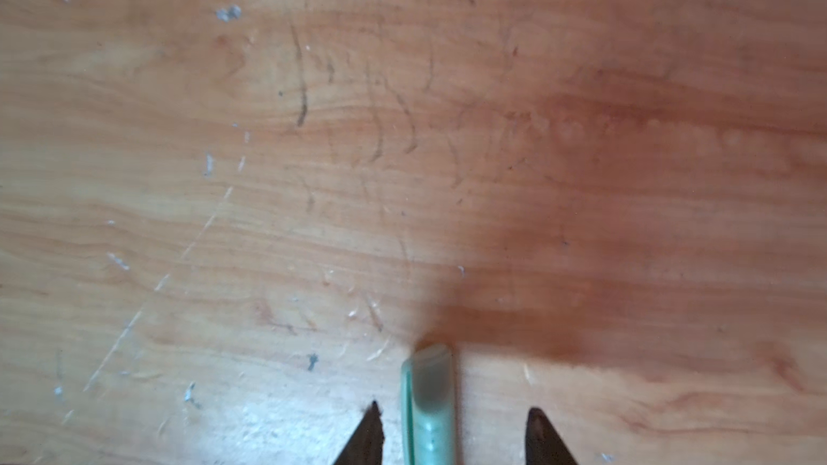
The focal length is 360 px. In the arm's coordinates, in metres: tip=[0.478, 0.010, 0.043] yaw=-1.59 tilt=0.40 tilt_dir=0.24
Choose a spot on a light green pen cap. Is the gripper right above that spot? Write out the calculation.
Light green pen cap: pixel (434, 366)
Going straight down, the gripper lands at: (452, 410)
Error right in the picture ~ -0.006 m
Error up in the picture ~ 0.010 m
Picture right, in the arm's axes = (cos(yaw), sin(yaw)) = (cos(-1.59), sin(-1.59)) = (-0.019, -1.000)
Picture up, in the arm's axes = (-sin(yaw), cos(yaw)) = (1.000, -0.019)
Move = error right * picture right + error up * picture up = -0.006 * (-0.019, -1.000) + 0.010 * (1.000, -0.019) = (0.010, 0.006) m
Target = tip + move = (0.478, 0.010) + (0.010, 0.006) = (0.488, 0.016) m
Length of the move = sqrt(0.010**2 + 0.006**2) = 0.012 m
Lined up (within 0.02 m)? 0.012 < 0.02, so yes
